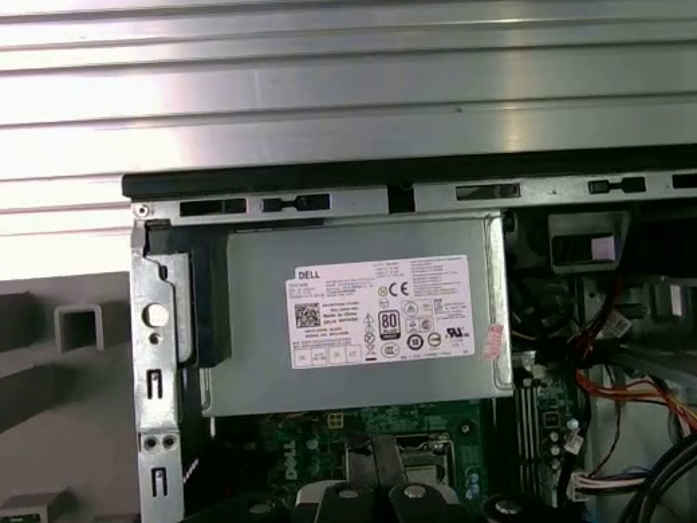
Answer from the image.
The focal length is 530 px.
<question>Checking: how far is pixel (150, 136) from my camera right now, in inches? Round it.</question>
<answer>15 in.</answer>
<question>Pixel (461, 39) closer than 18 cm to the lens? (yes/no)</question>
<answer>No.</answer>
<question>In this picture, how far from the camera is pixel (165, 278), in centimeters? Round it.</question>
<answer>21 cm.</answer>
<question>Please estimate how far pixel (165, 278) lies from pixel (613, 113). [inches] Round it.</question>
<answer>14 in.</answer>
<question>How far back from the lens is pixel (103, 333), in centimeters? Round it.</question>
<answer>33 cm.</answer>
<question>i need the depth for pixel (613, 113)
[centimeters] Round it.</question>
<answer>39 cm.</answer>
